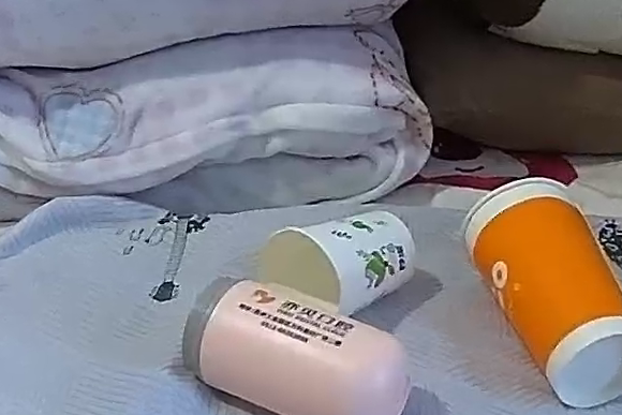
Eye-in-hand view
(1) Is the orange cup at <542, 263> more than 2.9 cm wide?
[1] No
[2] Yes
Solution: [2]
(2) Which side of the image would the orange cup at <542, 263> move toward on its way to the white paper cup at <345, 263>, the left or the right?
[1] left
[2] right
Solution: [1]
